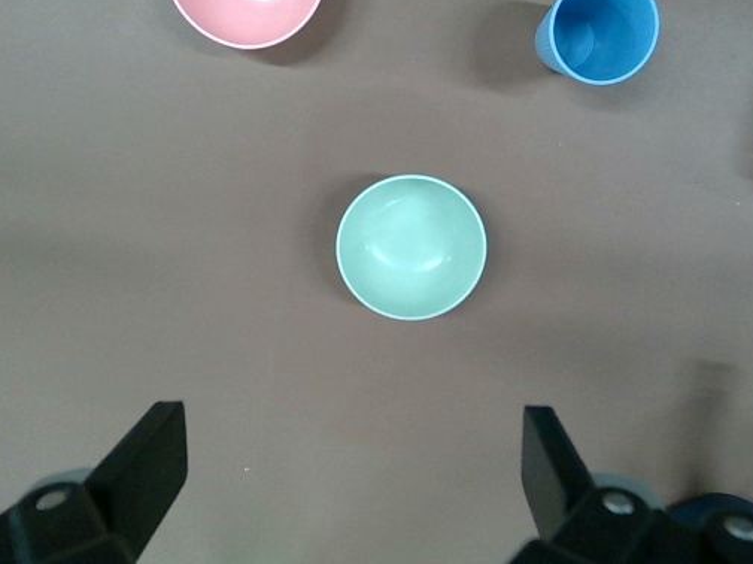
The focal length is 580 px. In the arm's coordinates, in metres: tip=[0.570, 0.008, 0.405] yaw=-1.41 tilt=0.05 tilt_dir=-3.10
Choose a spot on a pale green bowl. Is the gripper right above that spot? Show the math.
Pale green bowl: pixel (412, 245)
Where the gripper would land: (384, 201)
Offset right in the image ≈ 0.026 m
Offset up in the image ≈ -0.047 m
Image right, in the arm's axes = (cos(yaw), sin(yaw)) = (cos(-1.41), sin(-1.41)) = (0.160, -0.987)
Image up, in the arm's axes = (-sin(yaw), cos(yaw)) = (0.987, 0.160)
Move = offset right * image right + offset up * image up = 0.026 * (0.160, -0.987) + (-0.047) * (0.987, 0.160) = (-0.042, -0.033) m
Goal = tip + move = (0.570, 0.008) + (-0.042, -0.033) = (0.528, -0.025) m
Length of the move = sqrt((-0.042)^2 + (-0.033)^2) = 0.053 m
Lined up (within 0.02 m)? 0.053 >= 0.02, so no
